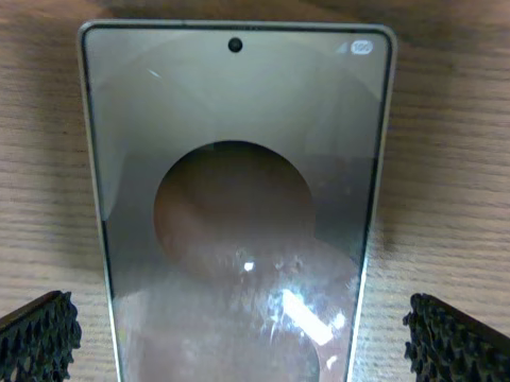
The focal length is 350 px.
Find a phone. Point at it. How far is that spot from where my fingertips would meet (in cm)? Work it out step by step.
Where the fingertips would meet: at (247, 313), depth ≈ 9.5 cm
Phone: at (237, 107), depth ≈ 8.6 cm
Ahead = object depth − fingertip depth = 8.6 − 9.5 = -0.9 cm
Right of the fingertips ≈ -0.2 cm
Down from the fingertips ≈ -5.5 cm
Distance = √(ahead² + right² + down²) = √((-0.9)² + (-0.2)² + (-5.5)²) = 5.6 cm
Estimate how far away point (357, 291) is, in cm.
10.4
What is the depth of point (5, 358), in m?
0.068
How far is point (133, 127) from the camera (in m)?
0.088
